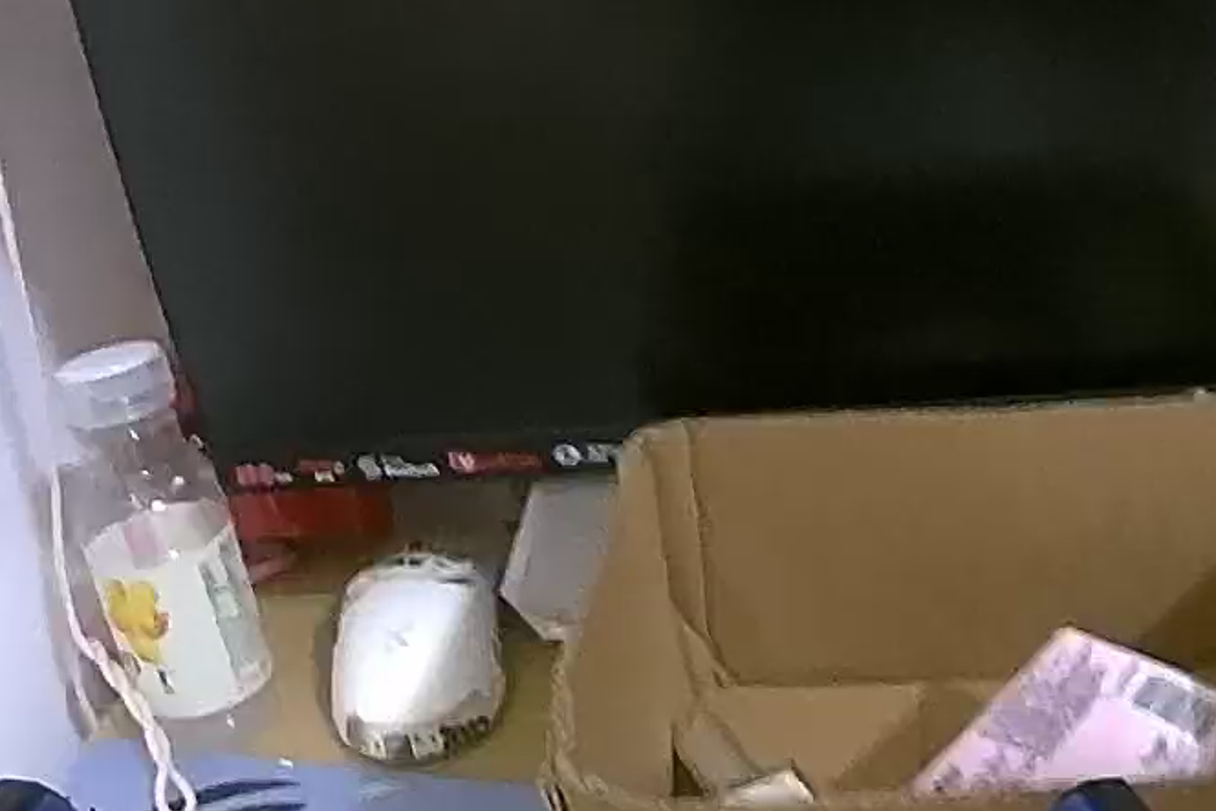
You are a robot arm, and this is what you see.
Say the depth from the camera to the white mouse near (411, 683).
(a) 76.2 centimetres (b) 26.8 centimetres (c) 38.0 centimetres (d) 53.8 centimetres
(c)
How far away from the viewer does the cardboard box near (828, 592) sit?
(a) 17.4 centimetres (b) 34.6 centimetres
(b)
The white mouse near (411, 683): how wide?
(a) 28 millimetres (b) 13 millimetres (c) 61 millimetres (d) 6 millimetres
(c)
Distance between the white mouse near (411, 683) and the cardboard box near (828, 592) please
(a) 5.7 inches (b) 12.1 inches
(a)
